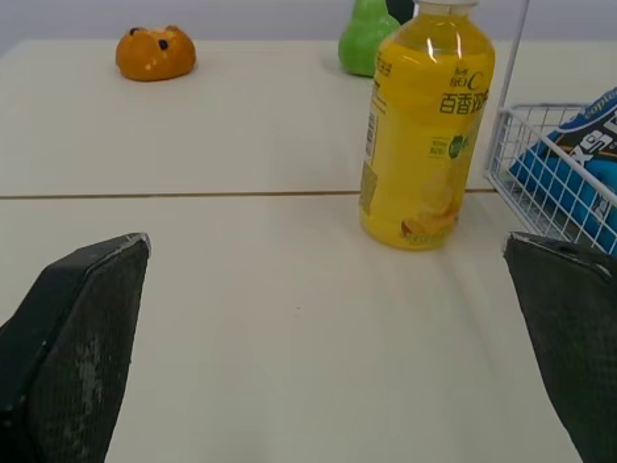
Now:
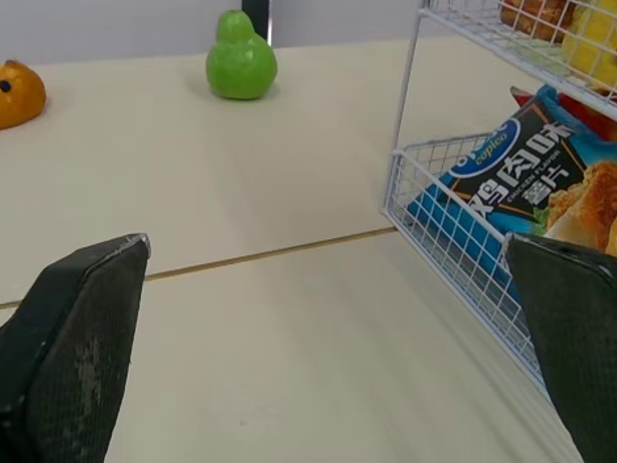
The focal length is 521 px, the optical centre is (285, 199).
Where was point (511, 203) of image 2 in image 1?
[612, 150]
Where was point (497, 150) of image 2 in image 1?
[610, 103]
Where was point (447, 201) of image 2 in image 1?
[548, 154]
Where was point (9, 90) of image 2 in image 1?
[166, 48]
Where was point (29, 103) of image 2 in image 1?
[180, 60]
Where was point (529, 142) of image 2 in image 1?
out of view
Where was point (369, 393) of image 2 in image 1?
[428, 310]
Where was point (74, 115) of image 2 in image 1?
[216, 76]
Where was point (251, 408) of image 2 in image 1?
[312, 299]
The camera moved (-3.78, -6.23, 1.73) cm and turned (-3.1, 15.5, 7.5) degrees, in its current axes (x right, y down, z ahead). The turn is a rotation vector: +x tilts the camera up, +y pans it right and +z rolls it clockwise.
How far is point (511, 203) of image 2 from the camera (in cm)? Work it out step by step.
Same point in image 1: (612, 150)
Lens distortion: small
Without the rotation = (612, 150) rotated by (3.1, -15.5, -7.5) degrees = (433, 99)
Parallax in y = 99 - 203 = -104 px
Pixels from centre = 99 - 199 = -100 px
Depth = (focal length × move down - pixels from centre × move ahead) / parallax = (521 × (-6.23) - (-100) × 1.73) / (-104) = (-3245.83 - (-173)) / (-104) = -3072.83 / (-104) = 29.5 cm
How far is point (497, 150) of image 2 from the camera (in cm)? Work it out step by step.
Same point in image 1: (610, 103)
Lens distortion: small
Without the rotation = (610, 103) rotated by (3.1, -15.5, -7.5) degrees = (427, 57)
Parallax in y = 57 - 150 = -93 px
Pixels from centre = 57 - 199 = -142 px
Depth = (focal length × move down - pixels from centre × move ahead) / parallax = (521 × (-6.23) - (-142) × 1.73) / (-93) = (-3245.83 - (-245.66)) / (-93) = -3000.17 / (-93) = 32.3 cm
